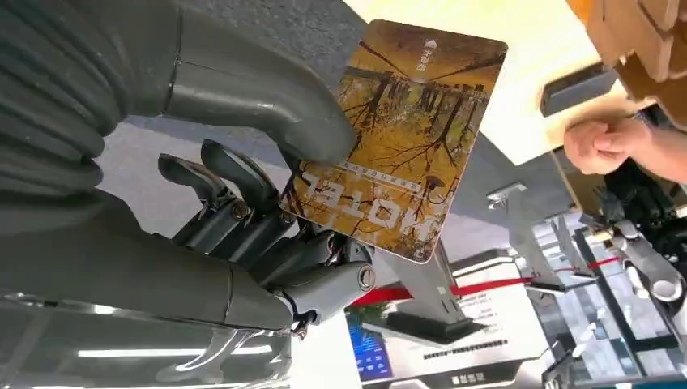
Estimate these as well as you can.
[request] For this image, determine the depth of the spot at (642, 87). [cm]
[reply] 18 centimetres
[request] Quick one: depth of the spot at (375, 369), in cm?
[reply] 819 centimetres
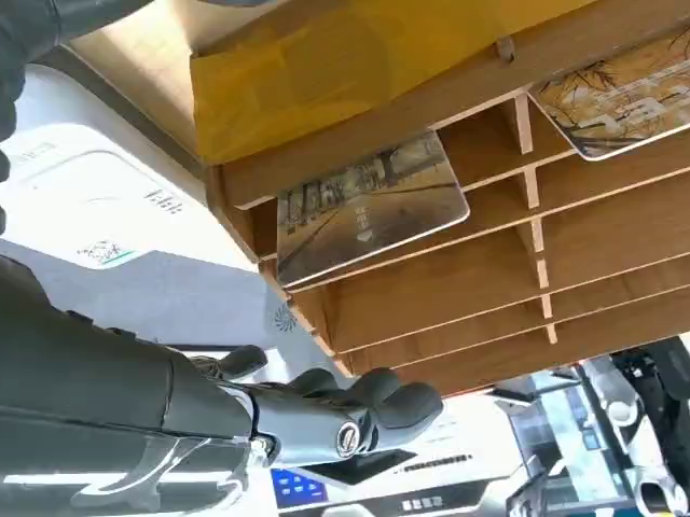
[request] For this image, determine the depth of the spot at (564, 36). [cm]
[reply] 14 centimetres
[request] Quick one: depth of the spot at (212, 57), in cm?
[reply] 18 centimetres
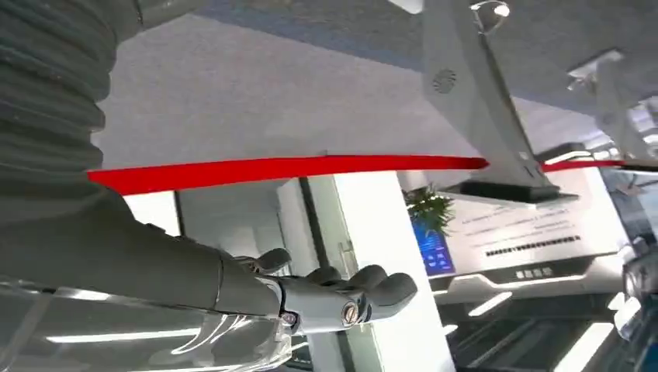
[request] For this image, determine the depth of the spot at (486, 105). [cm]
[reply] 113 centimetres
[request] Quick one: depth of the spot at (462, 232), in cm?
[reply] 782 centimetres
